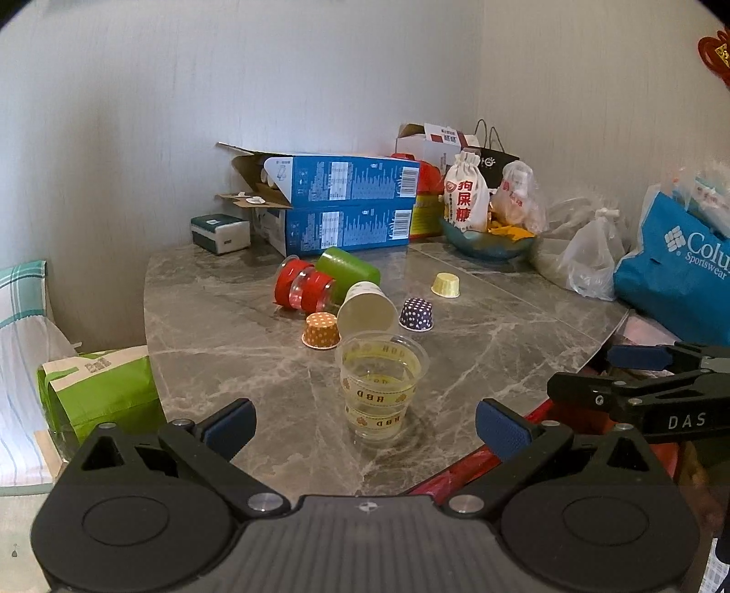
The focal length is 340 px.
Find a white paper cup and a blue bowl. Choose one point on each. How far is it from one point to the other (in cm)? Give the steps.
White paper cup: pixel (366, 309), depth: about 38.8 cm
Blue bowl: pixel (482, 246), depth: about 69.9 cm
Gap across the image: about 29.9 cm
Depth gap = 69.9 - 38.8 = 31.1 cm
Total distance = sqrt(gap across the image^2 + depth gap^2) = sqrt(29.9^2 + 31.1^2) = 43.1 cm
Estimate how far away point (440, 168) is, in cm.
93.5
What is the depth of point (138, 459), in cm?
6.6
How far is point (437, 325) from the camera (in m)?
0.471
